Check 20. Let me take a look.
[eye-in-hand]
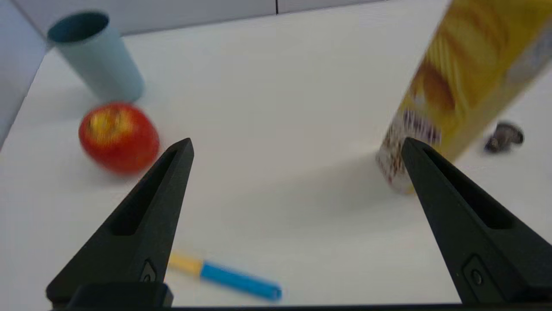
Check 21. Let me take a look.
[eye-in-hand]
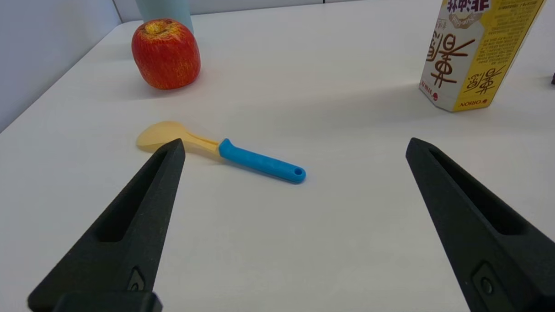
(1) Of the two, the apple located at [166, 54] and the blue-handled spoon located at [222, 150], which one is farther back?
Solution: The apple
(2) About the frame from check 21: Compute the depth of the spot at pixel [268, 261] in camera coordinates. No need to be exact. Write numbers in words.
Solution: One hundred ninety millimetres
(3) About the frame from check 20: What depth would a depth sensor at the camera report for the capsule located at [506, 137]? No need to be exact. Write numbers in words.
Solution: Three hundred thirteen millimetres
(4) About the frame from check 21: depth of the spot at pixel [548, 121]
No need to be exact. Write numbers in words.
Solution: Two hundred sixty-seven millimetres
